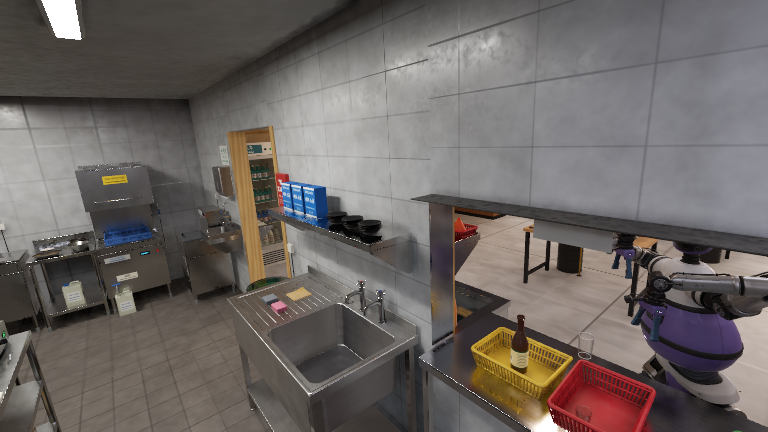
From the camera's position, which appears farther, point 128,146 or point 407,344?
point 128,146

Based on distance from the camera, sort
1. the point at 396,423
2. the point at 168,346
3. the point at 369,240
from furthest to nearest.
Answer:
the point at 168,346
the point at 396,423
the point at 369,240

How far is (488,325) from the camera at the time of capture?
1826 millimetres

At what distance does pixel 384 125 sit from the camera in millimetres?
1659

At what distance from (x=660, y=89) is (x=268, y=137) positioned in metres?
5.507

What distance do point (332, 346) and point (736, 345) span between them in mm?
2029

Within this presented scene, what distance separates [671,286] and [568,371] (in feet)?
1.725

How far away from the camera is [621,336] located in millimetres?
3121

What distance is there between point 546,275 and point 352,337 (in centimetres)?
333.4

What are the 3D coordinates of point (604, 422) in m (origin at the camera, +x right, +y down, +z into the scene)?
(0.772, 0.723, 1.191)

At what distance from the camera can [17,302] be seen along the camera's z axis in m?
3.605

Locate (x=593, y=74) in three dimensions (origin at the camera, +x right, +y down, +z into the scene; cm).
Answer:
(57.9, -39.1, 94.0)

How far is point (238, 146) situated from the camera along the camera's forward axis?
145.28 inches

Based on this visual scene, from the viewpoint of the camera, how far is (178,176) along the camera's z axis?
4877 mm

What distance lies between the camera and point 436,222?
1546 mm

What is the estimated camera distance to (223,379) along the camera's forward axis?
9.326 feet

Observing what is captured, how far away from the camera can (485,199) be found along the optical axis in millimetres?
1289

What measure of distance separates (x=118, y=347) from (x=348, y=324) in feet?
9.215

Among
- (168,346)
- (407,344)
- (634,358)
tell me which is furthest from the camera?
(168,346)

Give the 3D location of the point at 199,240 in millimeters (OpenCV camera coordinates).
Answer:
(-2229, 296, 4113)

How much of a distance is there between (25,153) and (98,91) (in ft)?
3.760

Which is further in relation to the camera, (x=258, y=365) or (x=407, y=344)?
(x=258, y=365)
